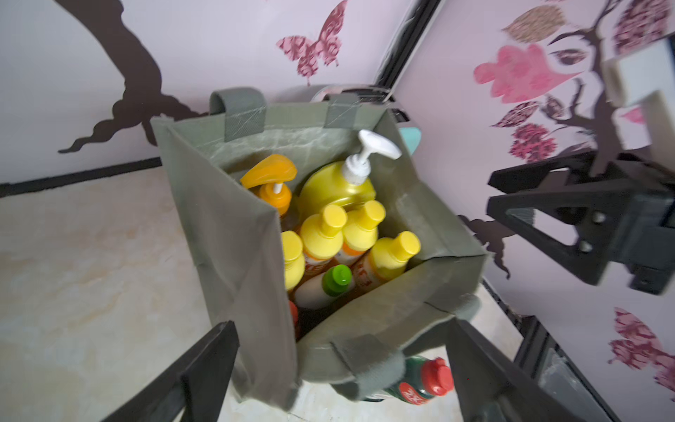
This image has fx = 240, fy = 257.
### Would the yellow pump bottle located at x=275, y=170 need to move right or left in this photo to end up aligned with the gripper?
[A] left
[B] right
B

### Should the robot shift its gripper right or left to close the space between the gripper and the white pump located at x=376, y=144?
[A] right
[B] left
A

### so is the green cap located at x=338, y=276 more than 30 cm from the fingertips in a straight line or what?
[A] No
[B] Yes
A

### With respect to the green cap located at x=338, y=276, does the yellow pump bottle appear down or up in the frame?
[A] down
[B] up
B

### Tell me whether the white pump needs to go down or up in the image to reach the green cap located at x=338, y=276.
[A] up
[B] down
B

